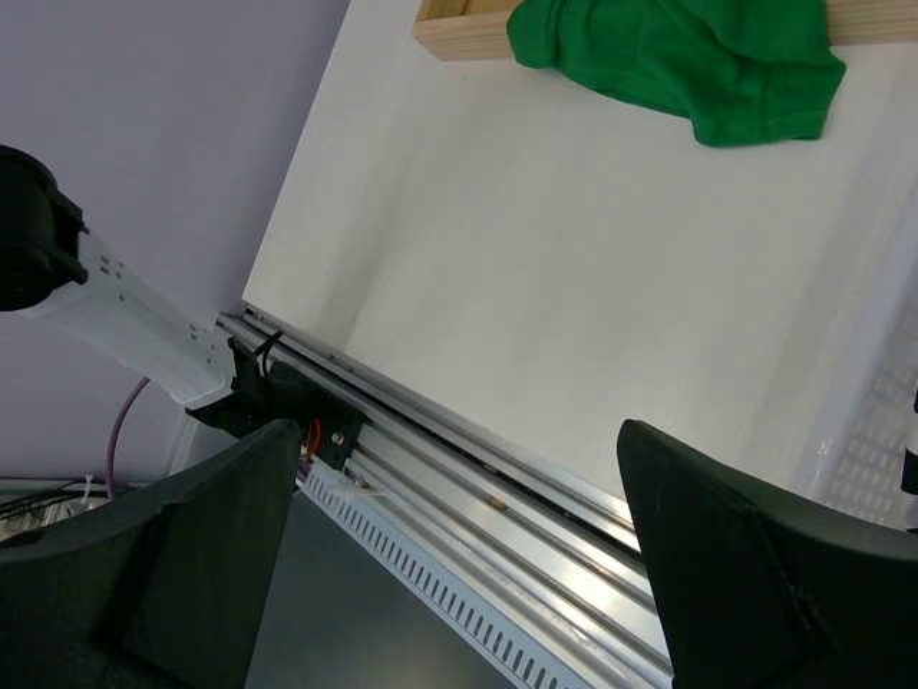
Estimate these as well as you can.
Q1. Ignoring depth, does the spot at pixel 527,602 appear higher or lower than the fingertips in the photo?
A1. lower

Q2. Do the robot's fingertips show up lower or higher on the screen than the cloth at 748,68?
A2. lower

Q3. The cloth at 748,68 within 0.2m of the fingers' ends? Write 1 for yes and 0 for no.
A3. 0

